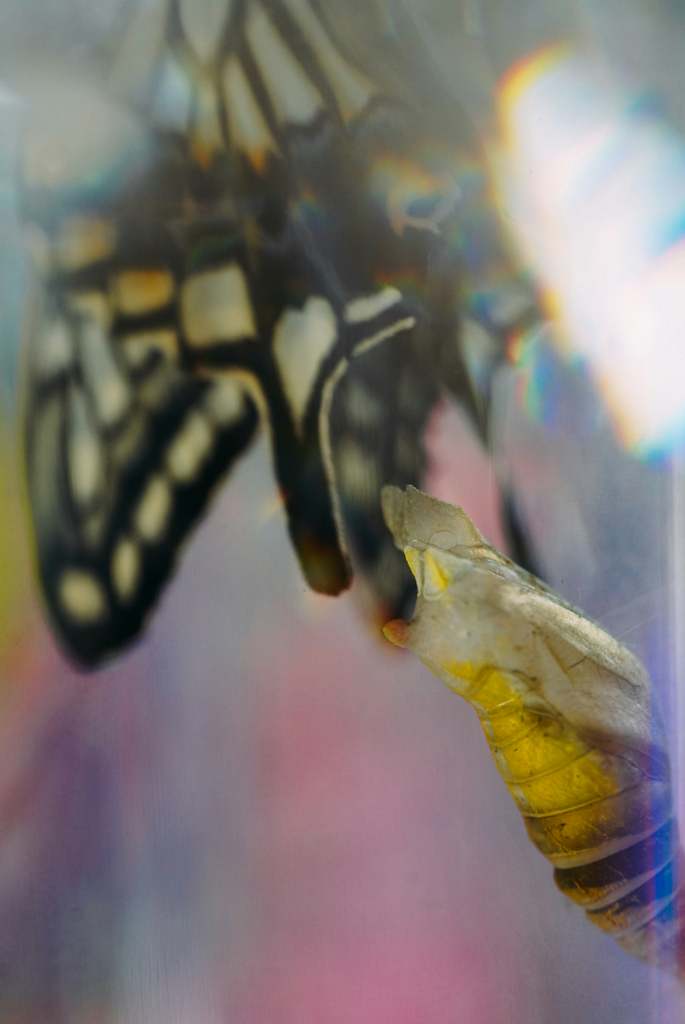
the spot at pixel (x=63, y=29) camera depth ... 60 millimeters.
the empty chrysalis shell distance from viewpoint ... 63 millimeters.
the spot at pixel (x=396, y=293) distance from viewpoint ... 73 millimeters.
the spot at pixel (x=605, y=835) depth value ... 67 millimeters.
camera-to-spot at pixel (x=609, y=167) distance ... 85 millimeters.
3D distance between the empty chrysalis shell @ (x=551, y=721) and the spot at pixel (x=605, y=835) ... 9 millimeters.
